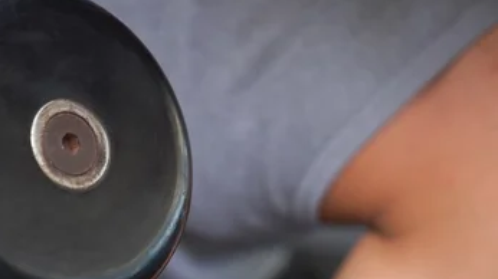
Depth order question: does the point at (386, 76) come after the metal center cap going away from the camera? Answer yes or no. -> yes
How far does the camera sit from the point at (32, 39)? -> 65.2 centimeters
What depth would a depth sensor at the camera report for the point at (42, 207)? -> 65.1 centimeters
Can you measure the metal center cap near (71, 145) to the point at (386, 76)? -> 26.8 centimeters
